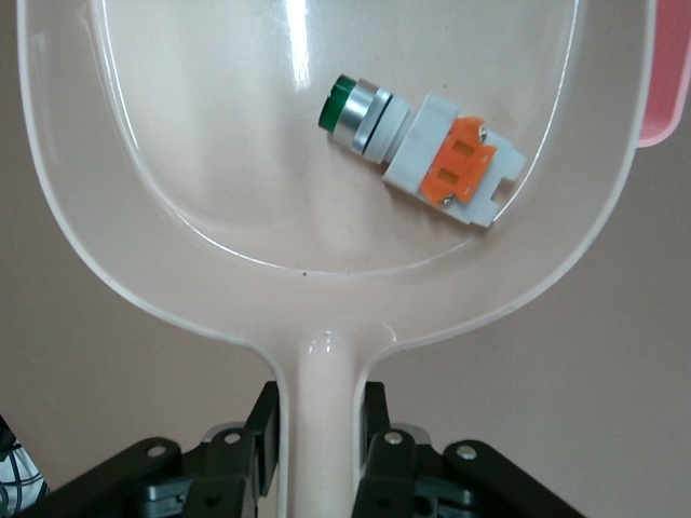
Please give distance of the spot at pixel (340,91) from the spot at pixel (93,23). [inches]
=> about 3.8 in
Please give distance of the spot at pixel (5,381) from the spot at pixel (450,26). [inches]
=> about 20.4 in
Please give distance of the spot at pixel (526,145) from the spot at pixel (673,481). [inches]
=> about 19.9 in
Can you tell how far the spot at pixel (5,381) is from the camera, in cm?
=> about 42.5 cm
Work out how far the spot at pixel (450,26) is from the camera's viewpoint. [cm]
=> about 16.3 cm
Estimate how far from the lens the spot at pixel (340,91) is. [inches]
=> about 6.5 in
